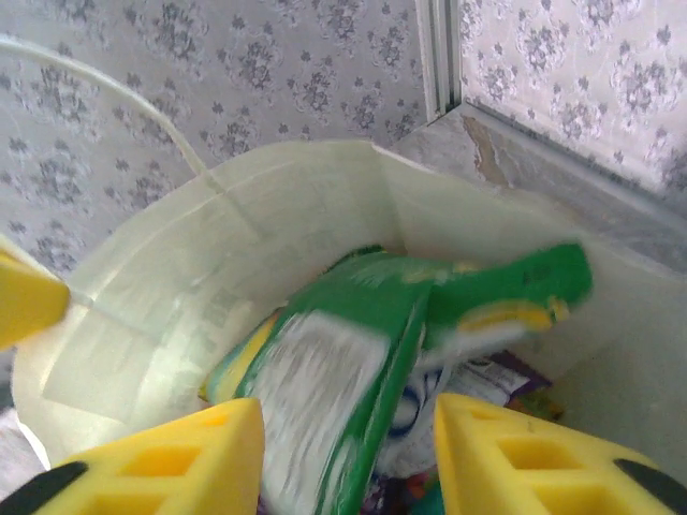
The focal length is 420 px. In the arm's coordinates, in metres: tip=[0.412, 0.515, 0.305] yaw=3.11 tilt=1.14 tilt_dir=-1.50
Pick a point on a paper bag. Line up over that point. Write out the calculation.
Paper bag: pixel (268, 214)
Where the gripper would land: (406, 500)
Gap right in the picture ≈ -0.047 m
Gap up in the picture ≈ 0.115 m
Picture right, in the arm's axes = (cos(yaw), sin(yaw)) = (cos(3.11), sin(3.11)) = (-1.000, 0.032)
Picture up, in the arm's axes = (-sin(yaw), cos(yaw)) = (-0.032, -1.000)
Move = gap right × picture right + gap up × picture up = -0.047 × (-1.000, 0.032) + 0.115 × (-0.032, -1.000) = (0.043, -0.117) m
Goal = tip + move = (0.412, 0.515) + (0.043, -0.117) = (0.455, 0.398) m
Distance to move = √(0.043² + (-0.117)²) = 0.125 m
Already lined up (within 0.02 m)? 0.125 ≥ 0.02, so no
